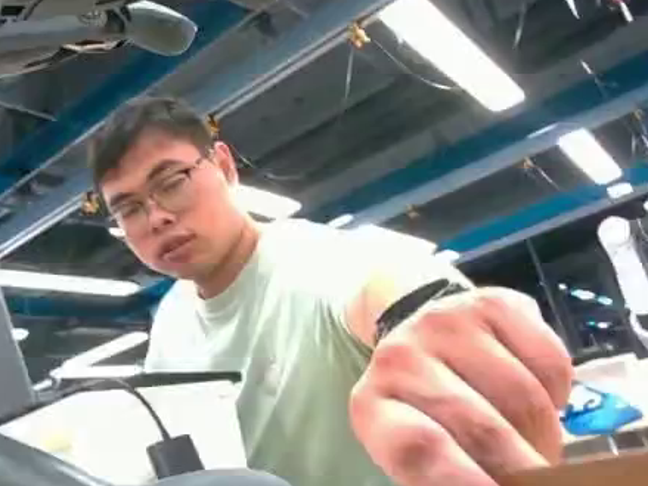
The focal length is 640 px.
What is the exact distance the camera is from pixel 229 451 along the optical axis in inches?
26.58

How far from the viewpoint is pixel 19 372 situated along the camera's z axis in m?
0.614

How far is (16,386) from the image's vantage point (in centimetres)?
61.8

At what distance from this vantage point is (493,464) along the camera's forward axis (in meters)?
0.207

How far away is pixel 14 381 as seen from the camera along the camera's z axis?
2.030 ft
